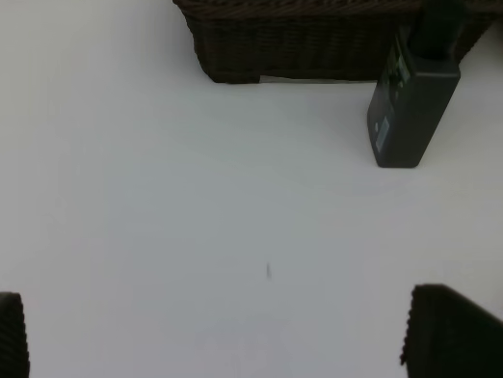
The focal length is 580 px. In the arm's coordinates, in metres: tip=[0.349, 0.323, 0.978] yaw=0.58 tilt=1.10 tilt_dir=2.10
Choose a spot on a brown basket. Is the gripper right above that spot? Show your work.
Brown basket: at (303, 4)
Spot straight below the gripper: below the picture
Gap right in the picture: about 0.094 m
Gap up in the picture: about 0.330 m
Picture right, in the arm's axes = (cos(yaw), sin(yaw)) = (cos(0.58), sin(0.58)) = (0.836, 0.548)
Picture up, in the arm's axes = (-sin(yaw), cos(yaw)) = (-0.548, 0.836)
Move = gap right * picture right + gap up * picture up = 0.094 * (0.836, 0.548) + 0.330 * (-0.548, 0.836) = (-0.102, 0.327) m
Target = tip + move = (0.349, 0.323) + (-0.102, 0.327) = (0.247, 0.650) m
Length of the move = sqrt((-0.102)^2 + 0.327^2) = 0.343 m
Lined up (within 0.02 m)? 0.343 >= 0.02, so no
